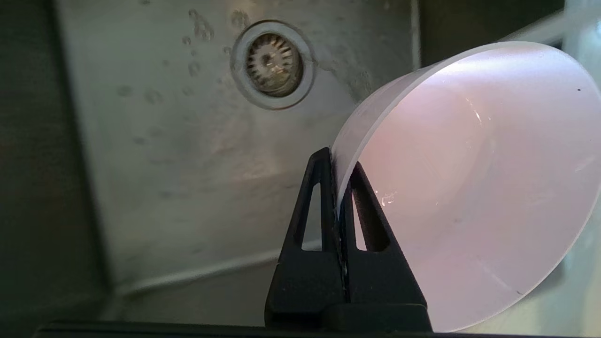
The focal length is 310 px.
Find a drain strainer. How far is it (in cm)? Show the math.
Position in the image: (272, 60)
Endpoints: (272, 21), (272, 108)
Apparent size = 108 − 21 = 87 px
Physical size ≈ 10.9 cm
Distance = focal length × physical size / apparent size = 310 × 10.9 / 87 = 38.8 cm
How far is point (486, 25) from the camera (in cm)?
36.8
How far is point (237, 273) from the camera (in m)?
0.377
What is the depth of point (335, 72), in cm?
43.1
